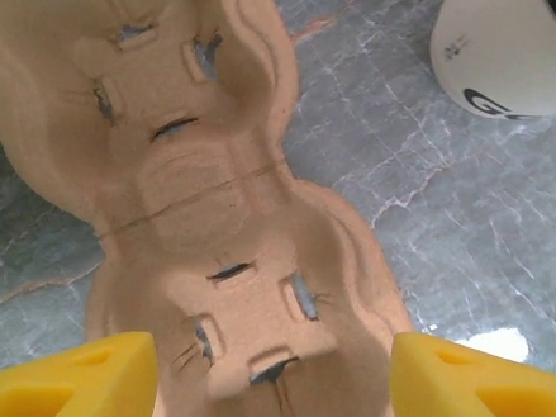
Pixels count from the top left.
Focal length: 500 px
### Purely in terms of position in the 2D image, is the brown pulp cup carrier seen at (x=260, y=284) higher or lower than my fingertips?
In the 2D image, the brown pulp cup carrier seen at (x=260, y=284) appears higher than the fingertips.

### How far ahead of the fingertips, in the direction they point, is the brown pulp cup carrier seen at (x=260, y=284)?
Estimated 4 in.

